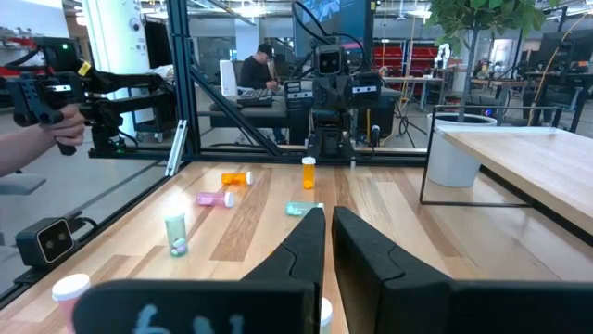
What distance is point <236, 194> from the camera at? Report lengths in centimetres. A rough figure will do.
I'd say 54 cm.

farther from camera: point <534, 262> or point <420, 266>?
The more distant is point <534, 262>.

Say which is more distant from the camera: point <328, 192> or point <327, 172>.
Point <327, 172> lies farther out.

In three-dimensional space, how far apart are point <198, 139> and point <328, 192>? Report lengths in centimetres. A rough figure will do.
I'd say 39 cm.

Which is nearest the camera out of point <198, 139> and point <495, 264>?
Point <495, 264> is closer to the camera.

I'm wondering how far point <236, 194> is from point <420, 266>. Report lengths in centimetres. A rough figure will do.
50 cm or so.

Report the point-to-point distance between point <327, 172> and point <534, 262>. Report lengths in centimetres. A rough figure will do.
Estimated: 38 cm.

